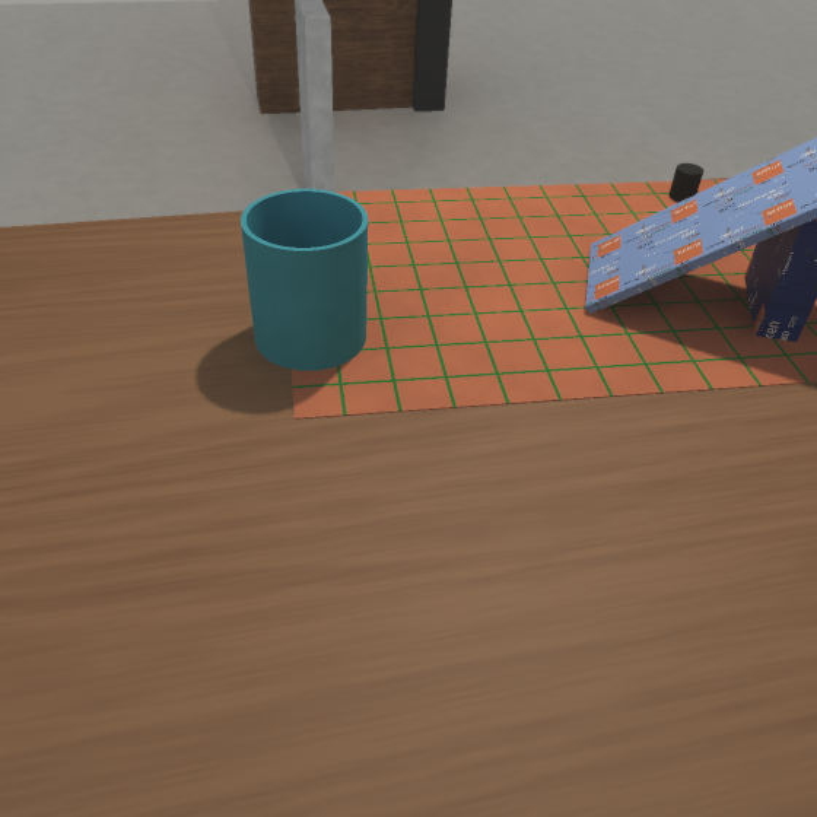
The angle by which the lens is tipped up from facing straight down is 48°.
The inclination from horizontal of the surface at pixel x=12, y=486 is 0°.
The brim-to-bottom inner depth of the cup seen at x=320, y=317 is 9.5 cm.
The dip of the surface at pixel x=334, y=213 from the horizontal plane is 90°.
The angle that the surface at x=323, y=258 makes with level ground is 90°.
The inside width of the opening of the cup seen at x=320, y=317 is 7.7 cm.
